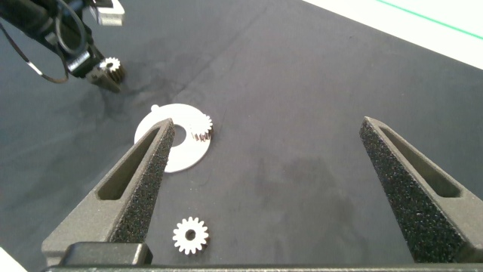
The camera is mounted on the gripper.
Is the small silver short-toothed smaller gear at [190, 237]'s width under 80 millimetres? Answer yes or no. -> yes
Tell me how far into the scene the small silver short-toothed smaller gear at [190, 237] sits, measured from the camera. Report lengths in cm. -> 37 centimetres
